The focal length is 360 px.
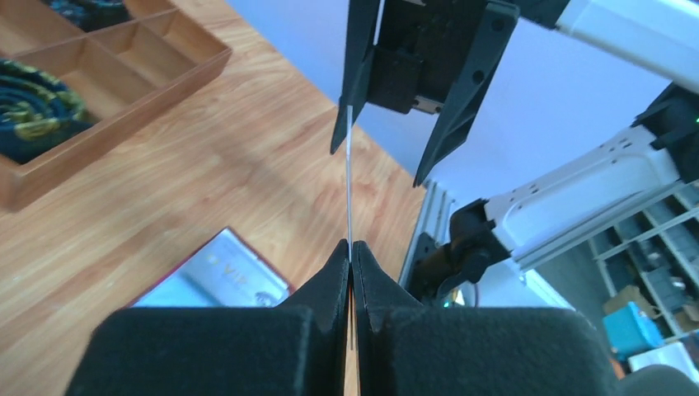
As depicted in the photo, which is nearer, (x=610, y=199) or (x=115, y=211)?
(x=115, y=211)

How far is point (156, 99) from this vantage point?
37.4 centimetres

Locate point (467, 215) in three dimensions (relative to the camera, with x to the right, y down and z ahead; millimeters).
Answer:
(155, 19, 492)

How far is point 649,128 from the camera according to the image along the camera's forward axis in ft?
1.252

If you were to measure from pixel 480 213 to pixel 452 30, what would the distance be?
11.53 inches

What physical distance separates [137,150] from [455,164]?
0.622 meters

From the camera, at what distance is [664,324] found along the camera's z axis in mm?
3396

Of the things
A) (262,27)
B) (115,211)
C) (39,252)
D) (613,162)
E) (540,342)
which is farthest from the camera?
(262,27)

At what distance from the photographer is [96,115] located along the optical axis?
365 millimetres

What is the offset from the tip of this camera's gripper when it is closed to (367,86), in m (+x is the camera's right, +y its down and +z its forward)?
(0.010, -0.111, 0.137)

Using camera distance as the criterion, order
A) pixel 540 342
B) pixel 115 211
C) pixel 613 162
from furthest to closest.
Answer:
pixel 613 162, pixel 115 211, pixel 540 342

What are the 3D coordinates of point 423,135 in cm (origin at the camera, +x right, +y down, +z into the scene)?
(14.7, -14.4, 77.7)

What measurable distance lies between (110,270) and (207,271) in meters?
0.076

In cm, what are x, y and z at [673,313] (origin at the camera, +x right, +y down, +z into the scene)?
(308.6, 109.1, 342.3)

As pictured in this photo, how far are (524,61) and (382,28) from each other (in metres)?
0.493

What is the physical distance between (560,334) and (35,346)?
1.055ft

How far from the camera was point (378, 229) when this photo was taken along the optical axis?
0.566 m

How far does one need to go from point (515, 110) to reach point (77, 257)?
2.343 feet

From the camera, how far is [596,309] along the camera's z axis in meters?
3.467

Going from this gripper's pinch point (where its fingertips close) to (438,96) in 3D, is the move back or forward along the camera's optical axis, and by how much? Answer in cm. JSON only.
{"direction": "forward", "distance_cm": 13.9}

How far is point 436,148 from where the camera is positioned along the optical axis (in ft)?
0.794

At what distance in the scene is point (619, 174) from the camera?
0.382m

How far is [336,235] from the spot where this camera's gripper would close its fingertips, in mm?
347

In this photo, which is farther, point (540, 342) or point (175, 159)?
point (175, 159)

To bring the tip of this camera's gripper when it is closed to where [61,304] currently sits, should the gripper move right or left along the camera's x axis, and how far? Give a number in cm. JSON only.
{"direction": "left", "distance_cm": 21.5}

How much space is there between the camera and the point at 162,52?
443mm

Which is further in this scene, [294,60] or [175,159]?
[294,60]
